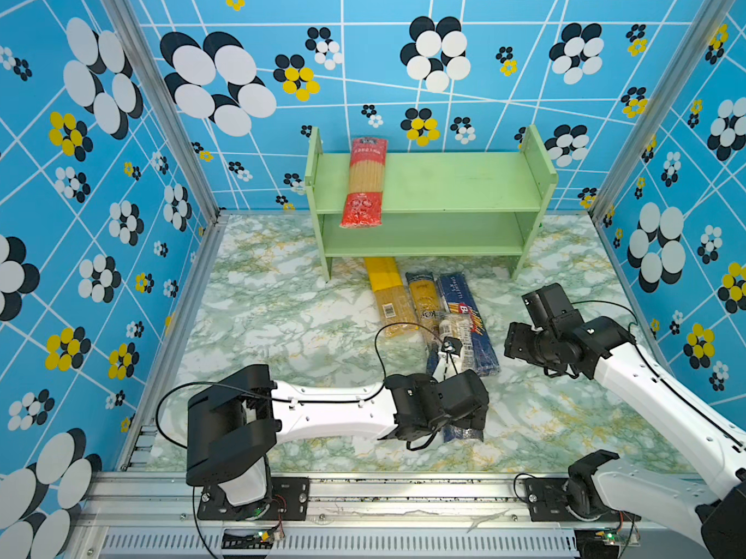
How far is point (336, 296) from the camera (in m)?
1.038
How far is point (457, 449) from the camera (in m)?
0.812
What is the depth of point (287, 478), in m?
0.771
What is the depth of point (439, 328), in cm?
92.0
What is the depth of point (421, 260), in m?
1.118
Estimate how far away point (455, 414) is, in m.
0.598
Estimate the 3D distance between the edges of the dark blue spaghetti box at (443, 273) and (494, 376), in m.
0.280
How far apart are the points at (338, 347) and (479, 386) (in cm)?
42.6
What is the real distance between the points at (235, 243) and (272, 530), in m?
0.717
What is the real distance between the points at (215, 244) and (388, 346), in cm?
60.3
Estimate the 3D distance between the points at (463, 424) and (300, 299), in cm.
51.8
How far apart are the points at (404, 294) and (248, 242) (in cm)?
48.2
